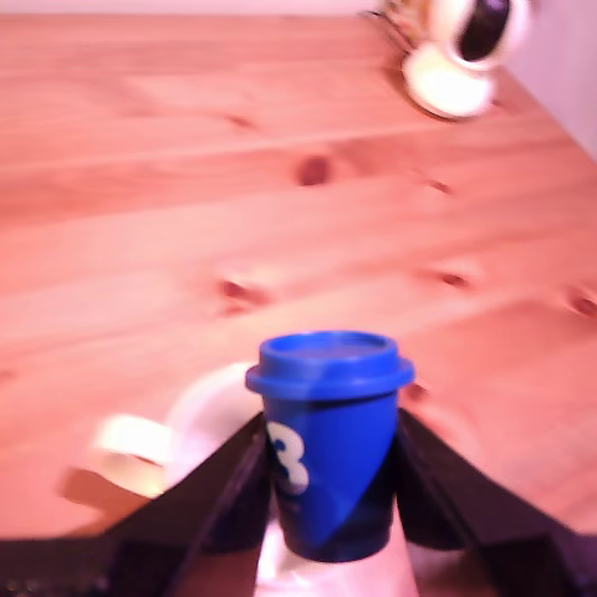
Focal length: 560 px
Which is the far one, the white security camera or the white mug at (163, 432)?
The white security camera.
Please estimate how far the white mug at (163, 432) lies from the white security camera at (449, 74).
43.4 centimetres.
